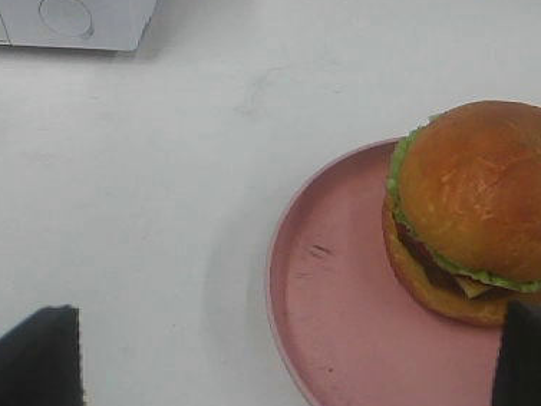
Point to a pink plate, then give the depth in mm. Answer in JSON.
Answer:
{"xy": [335, 357], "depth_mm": 373}

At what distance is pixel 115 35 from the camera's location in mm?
495

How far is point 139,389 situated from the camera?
367 mm

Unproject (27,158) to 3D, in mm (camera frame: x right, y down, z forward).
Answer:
(-155, -29, 464)

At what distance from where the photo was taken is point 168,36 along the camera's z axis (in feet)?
1.76

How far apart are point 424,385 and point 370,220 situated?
0.344 ft

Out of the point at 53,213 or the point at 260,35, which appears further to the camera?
the point at 260,35

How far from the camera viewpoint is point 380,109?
0.49 meters

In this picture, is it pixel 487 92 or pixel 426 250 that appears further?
pixel 487 92

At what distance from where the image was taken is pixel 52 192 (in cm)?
44.6

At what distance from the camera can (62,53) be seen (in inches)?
20.74

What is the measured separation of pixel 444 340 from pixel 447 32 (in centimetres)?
26.4

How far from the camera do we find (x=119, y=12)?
0.48 m

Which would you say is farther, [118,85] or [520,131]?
[118,85]

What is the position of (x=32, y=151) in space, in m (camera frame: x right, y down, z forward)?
(-0.153, -0.034, 0.468)

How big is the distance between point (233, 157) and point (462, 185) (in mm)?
184

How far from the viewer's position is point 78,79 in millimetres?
509

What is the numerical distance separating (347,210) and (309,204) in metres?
0.03

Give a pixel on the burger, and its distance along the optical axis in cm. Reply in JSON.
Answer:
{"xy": [494, 213], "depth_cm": 31.1}
